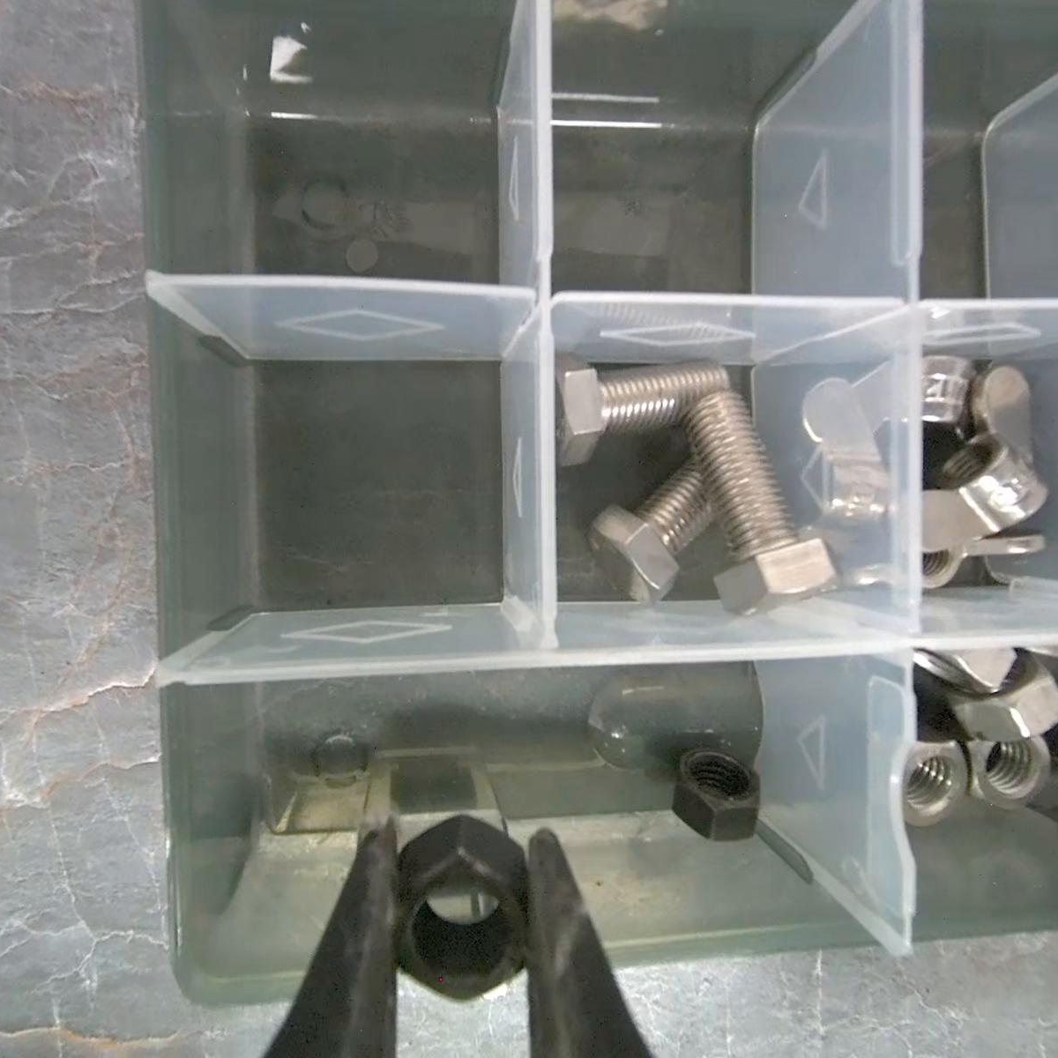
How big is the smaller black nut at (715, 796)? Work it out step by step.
Actual span ≈ 2.3 cm
Opposite edges: (709, 840), (723, 752)
Span in the image = sqrt((723 - 709)^2 + (840 - 752)^2) = 89 px
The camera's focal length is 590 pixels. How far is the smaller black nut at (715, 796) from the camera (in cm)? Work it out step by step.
Depth = focal length * actual span / span in the image = 590 * 2.3 / 89 = 15.2 cm
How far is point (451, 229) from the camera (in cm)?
16.2
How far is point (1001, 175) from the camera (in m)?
0.165
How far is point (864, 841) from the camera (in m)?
0.131
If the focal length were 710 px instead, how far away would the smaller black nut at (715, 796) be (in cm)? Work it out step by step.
Depth = focal length * actual span / span in the image = 710 * 2.3 / 89 = 18.3 cm
